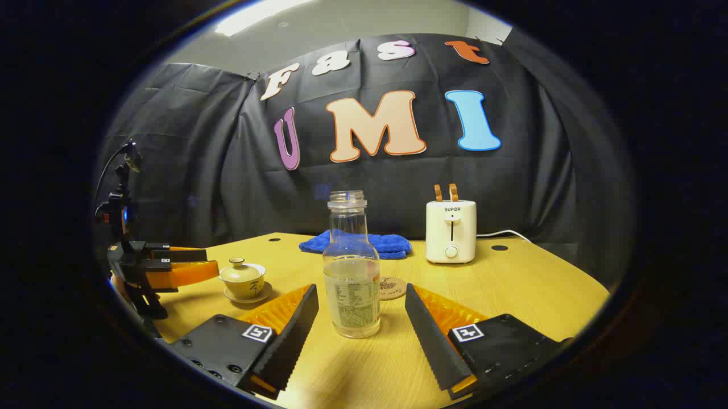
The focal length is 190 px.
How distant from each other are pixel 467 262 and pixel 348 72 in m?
1.00

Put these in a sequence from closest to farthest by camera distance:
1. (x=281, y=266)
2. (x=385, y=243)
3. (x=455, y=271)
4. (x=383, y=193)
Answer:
(x=455, y=271), (x=281, y=266), (x=385, y=243), (x=383, y=193)

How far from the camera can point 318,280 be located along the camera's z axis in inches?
14.46

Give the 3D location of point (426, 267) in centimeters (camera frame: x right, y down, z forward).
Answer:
(15.3, 16.4, 41.1)

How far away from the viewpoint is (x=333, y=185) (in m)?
0.76

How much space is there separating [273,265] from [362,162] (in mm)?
525

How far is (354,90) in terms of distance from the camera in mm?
652

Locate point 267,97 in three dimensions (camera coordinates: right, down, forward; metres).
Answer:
(-0.639, -0.828, 0.849)

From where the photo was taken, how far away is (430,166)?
61.3 centimetres

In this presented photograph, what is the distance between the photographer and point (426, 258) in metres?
0.45

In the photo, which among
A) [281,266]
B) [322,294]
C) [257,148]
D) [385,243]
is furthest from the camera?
[257,148]

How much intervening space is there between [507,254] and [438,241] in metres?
0.25

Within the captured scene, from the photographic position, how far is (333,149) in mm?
728

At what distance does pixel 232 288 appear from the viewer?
8.81 inches

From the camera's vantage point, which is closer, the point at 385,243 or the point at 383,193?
the point at 385,243

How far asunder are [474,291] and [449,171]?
1.569ft

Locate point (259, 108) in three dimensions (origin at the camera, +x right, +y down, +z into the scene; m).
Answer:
(-0.671, -0.731, 0.842)

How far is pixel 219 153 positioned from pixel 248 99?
1.605 feet

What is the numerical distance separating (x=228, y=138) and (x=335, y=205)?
3.887ft

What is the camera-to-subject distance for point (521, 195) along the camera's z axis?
1.633ft

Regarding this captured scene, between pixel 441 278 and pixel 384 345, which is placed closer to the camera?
pixel 384 345

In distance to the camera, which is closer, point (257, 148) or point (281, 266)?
point (281, 266)

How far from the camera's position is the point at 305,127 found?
0.76 meters
